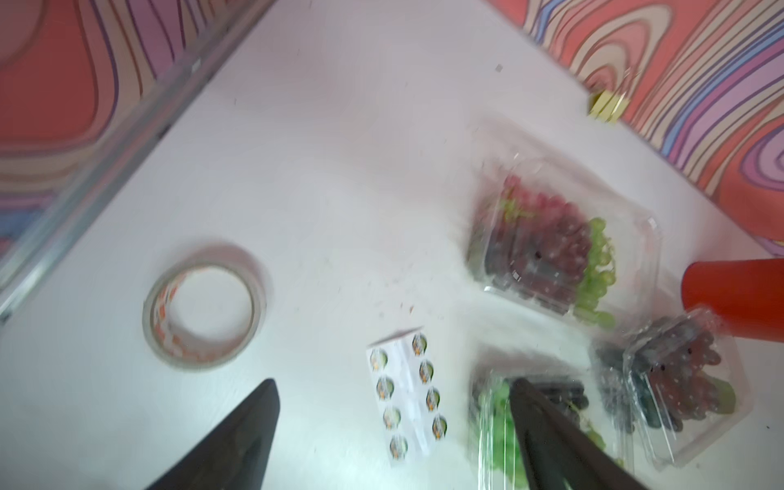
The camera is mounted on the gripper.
the white paper sticker sheet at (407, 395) left-right relation to gripper - right
gripper advance to level with the translucent tape roll - 13 cm
the translucent tape roll L/R of the gripper - left
the white paper sticker sheet above/below tool axis (wrist cam) - 19 cm down
